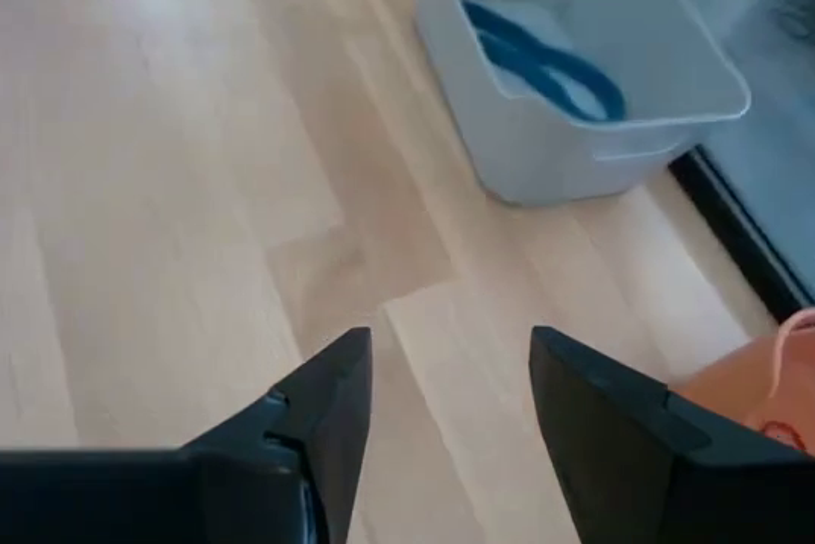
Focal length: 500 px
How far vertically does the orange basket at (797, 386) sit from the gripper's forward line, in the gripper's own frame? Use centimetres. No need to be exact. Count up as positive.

-11

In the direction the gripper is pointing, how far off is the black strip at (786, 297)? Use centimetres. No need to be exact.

19

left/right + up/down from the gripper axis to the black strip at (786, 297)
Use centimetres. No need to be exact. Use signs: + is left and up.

(-24, -7)

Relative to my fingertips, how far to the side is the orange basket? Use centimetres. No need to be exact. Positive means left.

-23

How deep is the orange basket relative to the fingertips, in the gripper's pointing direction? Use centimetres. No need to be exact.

16

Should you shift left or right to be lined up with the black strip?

right

